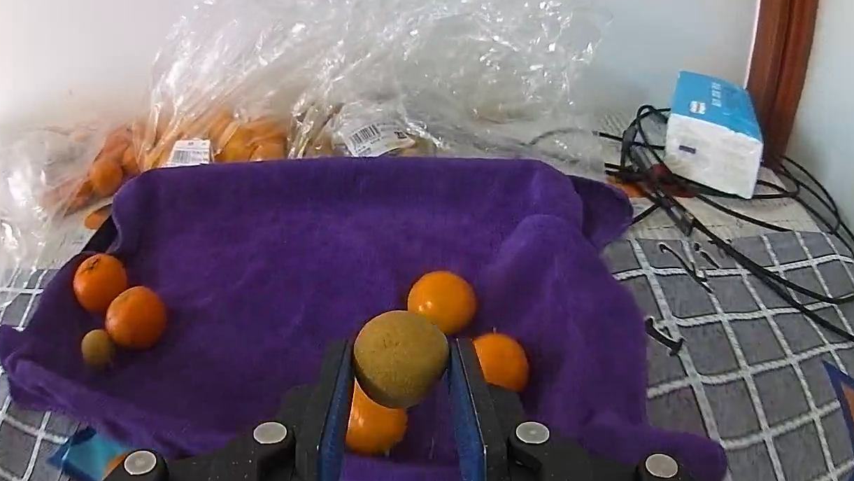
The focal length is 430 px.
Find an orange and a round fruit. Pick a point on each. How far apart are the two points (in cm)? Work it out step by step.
Orange: at (440, 297), depth ≈ 20.7 cm
Round fruit: at (133, 319), depth ≈ 21.2 cm
Difference across the image ≈ 17.4 cm
Depth difference = 21.2 − 20.7 = 0.5 cm
Total distance = √(difference across the image² + depth difference²) = √(17.4² + 0.5²) = 17.4 cm
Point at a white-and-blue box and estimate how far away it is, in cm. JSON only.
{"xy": [713, 142], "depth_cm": 27.3}
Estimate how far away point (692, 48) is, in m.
0.364
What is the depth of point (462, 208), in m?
0.284
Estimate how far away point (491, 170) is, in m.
0.277
